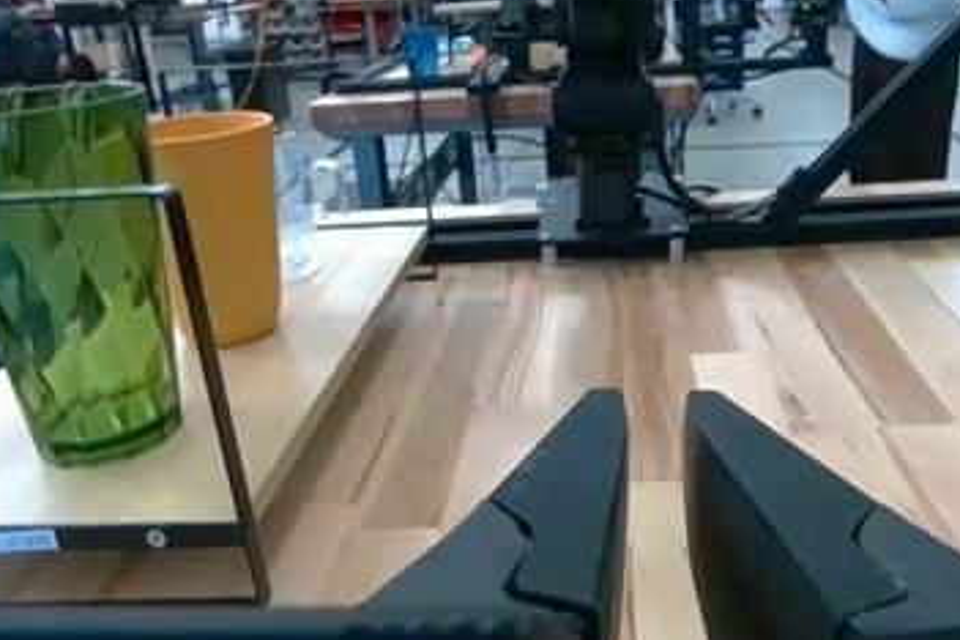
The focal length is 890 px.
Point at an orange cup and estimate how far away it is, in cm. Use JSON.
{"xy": [211, 146], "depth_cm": 45.8}
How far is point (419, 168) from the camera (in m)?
1.939
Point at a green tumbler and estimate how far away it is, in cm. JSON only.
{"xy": [61, 258], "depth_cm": 35.5}
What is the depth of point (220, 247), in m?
0.482
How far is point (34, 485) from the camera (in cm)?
38.1
